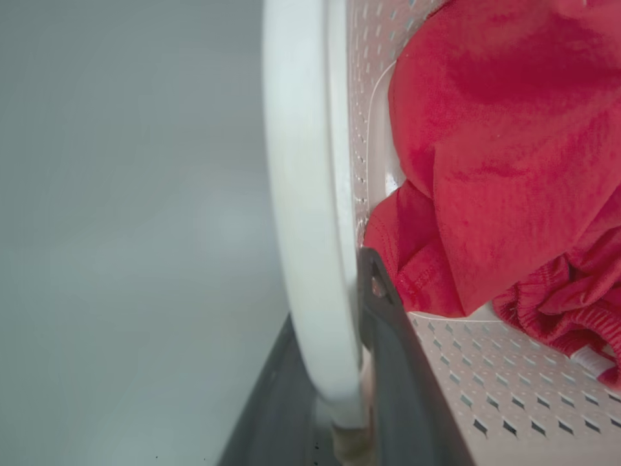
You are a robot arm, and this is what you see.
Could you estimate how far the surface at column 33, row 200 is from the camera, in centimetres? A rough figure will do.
I'd estimate 39 cm.
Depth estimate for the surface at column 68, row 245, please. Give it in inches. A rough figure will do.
Roughly 15 in from the viewpoint.
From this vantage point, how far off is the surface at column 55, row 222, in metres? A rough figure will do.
I'd say 0.39 m.
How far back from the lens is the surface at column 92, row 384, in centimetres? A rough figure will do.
I'd say 38 cm.
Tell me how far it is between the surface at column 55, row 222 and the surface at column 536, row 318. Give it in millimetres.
About 480 mm.
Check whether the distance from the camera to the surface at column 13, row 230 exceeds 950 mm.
No.
